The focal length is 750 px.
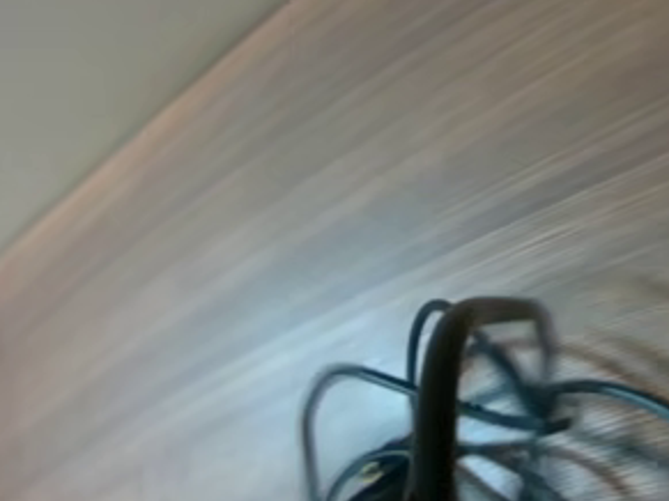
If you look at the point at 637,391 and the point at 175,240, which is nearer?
the point at 637,391

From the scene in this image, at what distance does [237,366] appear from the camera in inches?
20.86

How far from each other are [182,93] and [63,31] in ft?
0.347

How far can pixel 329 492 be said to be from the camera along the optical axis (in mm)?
454

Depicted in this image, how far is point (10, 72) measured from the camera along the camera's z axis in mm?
577

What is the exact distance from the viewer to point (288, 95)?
533 mm

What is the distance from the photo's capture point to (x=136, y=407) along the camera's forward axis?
1.996 feet

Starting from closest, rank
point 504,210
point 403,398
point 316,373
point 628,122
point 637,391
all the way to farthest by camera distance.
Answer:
point 637,391
point 628,122
point 504,210
point 403,398
point 316,373

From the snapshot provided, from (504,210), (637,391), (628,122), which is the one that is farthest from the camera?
(504,210)

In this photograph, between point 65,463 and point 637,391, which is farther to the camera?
point 65,463

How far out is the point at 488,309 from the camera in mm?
393

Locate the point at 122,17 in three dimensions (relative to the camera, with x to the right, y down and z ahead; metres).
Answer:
(-0.144, -0.162, 0.544)

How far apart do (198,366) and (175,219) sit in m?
0.121

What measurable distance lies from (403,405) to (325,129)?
0.191 metres

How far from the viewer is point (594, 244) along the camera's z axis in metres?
0.356

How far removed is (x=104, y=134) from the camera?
26.27 inches

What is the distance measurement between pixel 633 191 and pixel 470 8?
15.6cm

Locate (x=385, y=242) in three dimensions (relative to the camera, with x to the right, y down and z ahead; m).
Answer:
(0.032, -0.005, 0.451)

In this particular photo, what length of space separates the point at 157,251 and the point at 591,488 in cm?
39.8

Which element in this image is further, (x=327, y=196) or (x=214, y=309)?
(x=214, y=309)

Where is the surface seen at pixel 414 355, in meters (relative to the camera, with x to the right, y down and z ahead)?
(0.047, 0.060, 0.423)

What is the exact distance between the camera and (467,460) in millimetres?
388

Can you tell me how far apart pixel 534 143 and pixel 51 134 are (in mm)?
430
